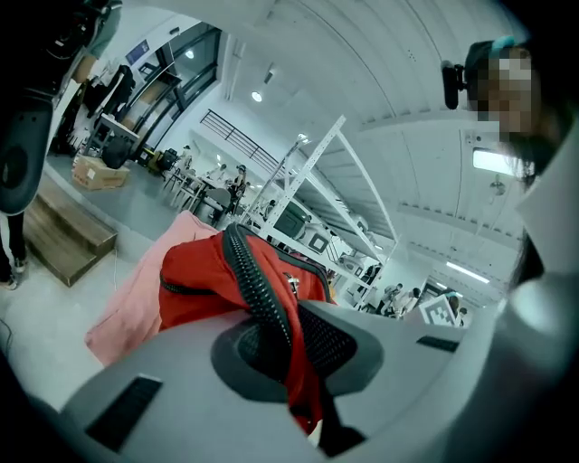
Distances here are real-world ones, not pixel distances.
Input: distance from the spot at pixel (x=248, y=283) to the spot at pixel (x=298, y=140)? A rough figure will do. Spell it out.
Output: one hundred fifty-three centimetres
Input: Where along the depth axis is the spot at pixel (x=331, y=147), counting from the camera? A rough figure will do. Spell it out.
Output: one hundred centimetres
Input: Quick one: depth of the spot at pixel (x=352, y=233)? A rough figure will do. Spell it out.
Output: one hundred forty-one centimetres
Input: Could you check which is nearer to the camera, the spot at pixel (x=298, y=140) or the spot at pixel (x=248, y=283)?
Output: the spot at pixel (x=248, y=283)
Input: If you measured from the camera, would the spot at pixel (x=328, y=184) or the spot at pixel (x=289, y=329) be closer?
Output: the spot at pixel (x=289, y=329)
Input: At what distance from the camera does the spot at pixel (x=405, y=240) appear? A rough figure will do. Spell it out.
Output: three hundred forty-nine centimetres
Input: How distant is the spot at pixel (x=405, y=240) from the spot at pixel (x=331, y=147)? A rough figure will do. Spell it out.
Output: four hundred twenty-one centimetres
